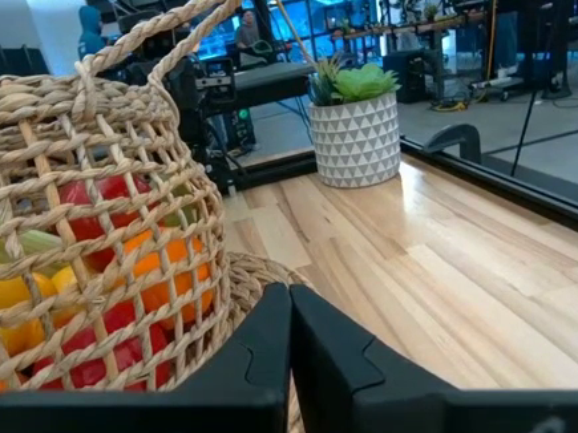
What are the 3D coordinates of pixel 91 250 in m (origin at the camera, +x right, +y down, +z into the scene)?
(-0.105, 0.018, 0.221)

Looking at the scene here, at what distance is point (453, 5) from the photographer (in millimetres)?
4457

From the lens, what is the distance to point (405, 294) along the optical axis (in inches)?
15.60

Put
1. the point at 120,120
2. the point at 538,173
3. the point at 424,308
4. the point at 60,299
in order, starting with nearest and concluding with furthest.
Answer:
the point at 60,299, the point at 120,120, the point at 424,308, the point at 538,173

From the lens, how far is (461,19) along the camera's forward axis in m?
4.43

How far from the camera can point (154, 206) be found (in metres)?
0.26

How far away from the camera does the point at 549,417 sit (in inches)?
1.46

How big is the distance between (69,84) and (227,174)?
49.9cm

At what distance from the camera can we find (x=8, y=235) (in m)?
0.20

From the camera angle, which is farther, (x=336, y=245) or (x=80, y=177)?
(x=336, y=245)

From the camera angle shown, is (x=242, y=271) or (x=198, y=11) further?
(x=242, y=271)

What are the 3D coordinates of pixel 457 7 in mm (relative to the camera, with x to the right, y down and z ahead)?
(1658, -2069, 4440)

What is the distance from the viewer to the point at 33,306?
205 millimetres

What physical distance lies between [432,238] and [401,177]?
206 mm

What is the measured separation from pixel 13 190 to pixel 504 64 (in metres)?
4.89

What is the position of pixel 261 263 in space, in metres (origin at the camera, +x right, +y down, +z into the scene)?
(-0.032, 0.052, 0.474)

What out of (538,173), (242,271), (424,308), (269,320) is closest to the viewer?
(269,320)

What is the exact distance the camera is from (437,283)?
0.40 meters

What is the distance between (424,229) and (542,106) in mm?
4052

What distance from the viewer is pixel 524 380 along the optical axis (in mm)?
290

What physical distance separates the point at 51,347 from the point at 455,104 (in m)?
4.66

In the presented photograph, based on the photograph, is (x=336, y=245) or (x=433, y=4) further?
(x=433, y=4)

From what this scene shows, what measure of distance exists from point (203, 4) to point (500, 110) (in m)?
4.28
